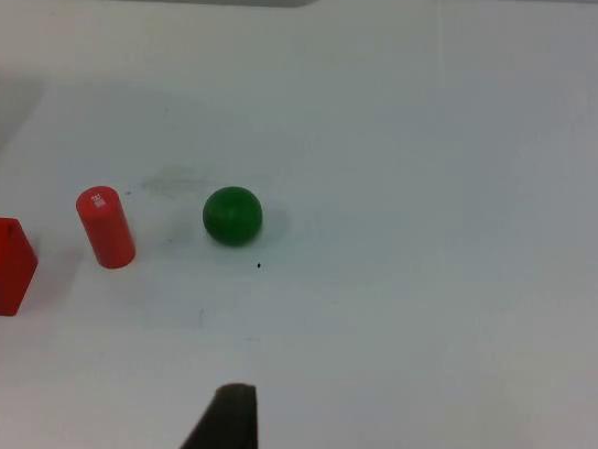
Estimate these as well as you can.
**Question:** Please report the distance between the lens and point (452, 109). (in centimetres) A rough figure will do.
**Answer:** 61 cm

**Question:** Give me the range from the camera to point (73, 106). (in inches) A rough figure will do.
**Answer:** 24 in

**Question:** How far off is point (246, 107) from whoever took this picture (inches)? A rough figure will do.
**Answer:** 24 in

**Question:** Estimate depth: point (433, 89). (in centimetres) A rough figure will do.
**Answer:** 63 cm

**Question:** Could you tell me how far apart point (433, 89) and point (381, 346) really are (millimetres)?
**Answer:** 286 mm

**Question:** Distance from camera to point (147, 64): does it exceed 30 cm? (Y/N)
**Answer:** Y

